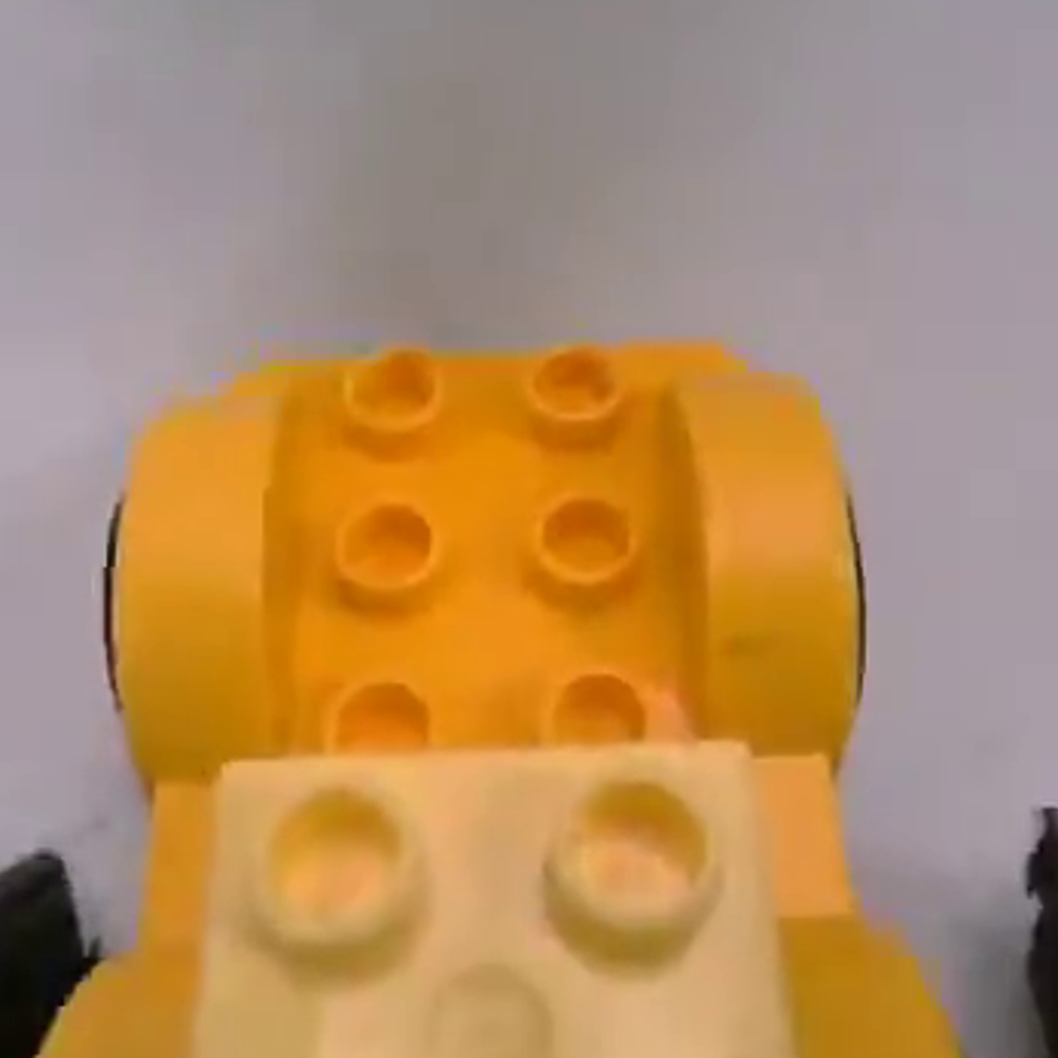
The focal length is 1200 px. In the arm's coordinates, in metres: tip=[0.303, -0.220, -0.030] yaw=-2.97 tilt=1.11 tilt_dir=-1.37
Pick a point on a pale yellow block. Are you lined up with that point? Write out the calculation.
Pale yellow block: at (489, 958)
Spot straight below the gripper: (559, 913)
Error right in the image ≈ -0.002 m
Error up in the image ≈ -0.012 m
Image right, in the arm's axes = (cos(yaw), sin(yaw)) = (cos(-2.97), sin(-2.97)) = (-0.985, -0.171)
Image up, in the arm's axes = (-sin(yaw), cos(yaw)) = (0.171, -0.985)
Move = error right * image right + error up * image up = -0.002 * (-0.985, -0.171) + (-0.012) * (0.171, -0.985) = (0.000, 0.012) m
New position = tip + move = (0.303, -0.220) + (0.000, 0.012) = (0.303, -0.208) m
Distance to move = sqrt(0.000^2 + 0.012^2) = 0.012 m
Lined up (within 0.02 m)? 0.012 < 0.02, so yes
